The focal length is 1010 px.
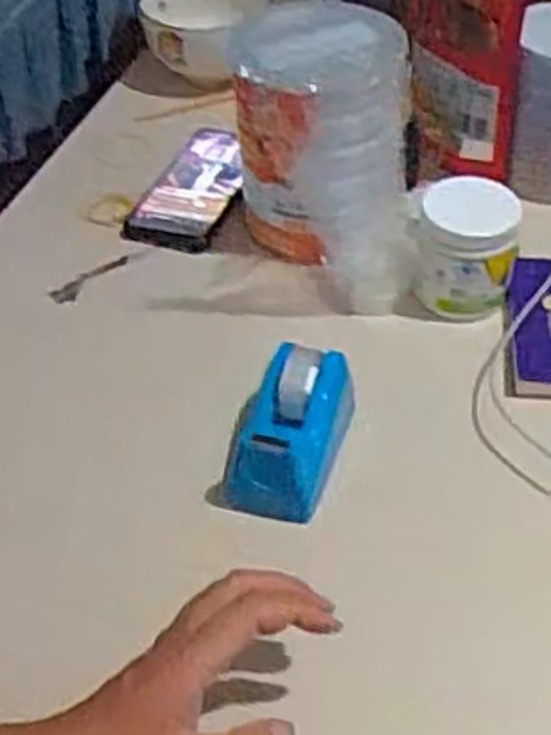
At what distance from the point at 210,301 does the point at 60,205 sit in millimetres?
180

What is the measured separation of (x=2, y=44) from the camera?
1525 millimetres

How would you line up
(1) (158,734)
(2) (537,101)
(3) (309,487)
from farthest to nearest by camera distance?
(2) (537,101) → (3) (309,487) → (1) (158,734)

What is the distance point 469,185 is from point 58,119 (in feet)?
3.11

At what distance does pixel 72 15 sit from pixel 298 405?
1123 mm

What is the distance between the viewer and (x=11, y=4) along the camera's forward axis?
157.8 cm

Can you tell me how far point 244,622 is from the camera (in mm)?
483

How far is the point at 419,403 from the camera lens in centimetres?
75.2

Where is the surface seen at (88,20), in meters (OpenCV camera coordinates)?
(-0.277, -0.518, 1.576)

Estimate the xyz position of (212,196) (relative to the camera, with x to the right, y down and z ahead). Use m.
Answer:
(-0.053, -0.145, 0.877)

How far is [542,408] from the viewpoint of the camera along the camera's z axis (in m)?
0.70

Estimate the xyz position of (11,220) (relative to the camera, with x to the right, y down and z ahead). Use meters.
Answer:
(-0.214, -0.119, 0.853)

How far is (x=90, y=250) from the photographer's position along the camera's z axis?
0.84m

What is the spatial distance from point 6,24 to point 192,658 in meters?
1.27

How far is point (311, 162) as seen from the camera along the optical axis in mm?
753

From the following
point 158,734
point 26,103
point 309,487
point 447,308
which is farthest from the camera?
point 26,103

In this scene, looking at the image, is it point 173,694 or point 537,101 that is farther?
point 537,101

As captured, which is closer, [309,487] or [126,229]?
[309,487]

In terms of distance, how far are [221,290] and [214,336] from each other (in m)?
0.04

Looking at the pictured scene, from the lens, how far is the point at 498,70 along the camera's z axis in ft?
2.76

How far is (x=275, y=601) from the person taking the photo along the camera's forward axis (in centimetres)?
48.9

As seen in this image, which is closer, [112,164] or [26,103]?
[112,164]

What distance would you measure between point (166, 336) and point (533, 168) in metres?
0.36
